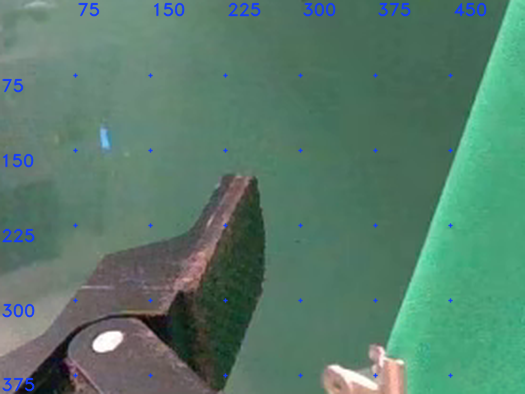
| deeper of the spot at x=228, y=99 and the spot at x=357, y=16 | spot at x=228, y=99 |
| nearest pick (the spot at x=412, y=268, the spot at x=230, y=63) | spot at x=412, y=268 |
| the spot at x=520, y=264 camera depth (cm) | 35.3 |
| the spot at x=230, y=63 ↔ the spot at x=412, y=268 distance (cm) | 20.5 |
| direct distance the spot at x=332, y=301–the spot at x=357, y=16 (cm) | 18.8 |
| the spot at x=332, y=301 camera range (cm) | 52.1 |
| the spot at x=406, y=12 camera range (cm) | 38.2 |
